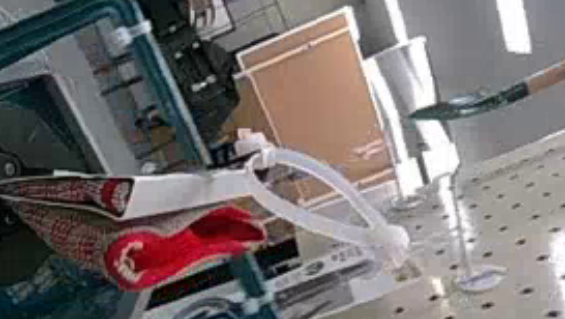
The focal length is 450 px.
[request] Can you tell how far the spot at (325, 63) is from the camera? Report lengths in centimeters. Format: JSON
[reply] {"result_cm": 361.6}
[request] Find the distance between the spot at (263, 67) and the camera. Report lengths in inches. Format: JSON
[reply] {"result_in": 139.0}
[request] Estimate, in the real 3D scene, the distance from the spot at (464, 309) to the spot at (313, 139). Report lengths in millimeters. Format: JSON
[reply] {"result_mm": 3431}
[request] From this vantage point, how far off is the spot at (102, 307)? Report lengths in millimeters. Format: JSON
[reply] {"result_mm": 356}
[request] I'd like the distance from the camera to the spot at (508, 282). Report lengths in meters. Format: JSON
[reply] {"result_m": 0.334}
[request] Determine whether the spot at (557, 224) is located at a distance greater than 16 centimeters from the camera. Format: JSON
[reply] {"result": true}
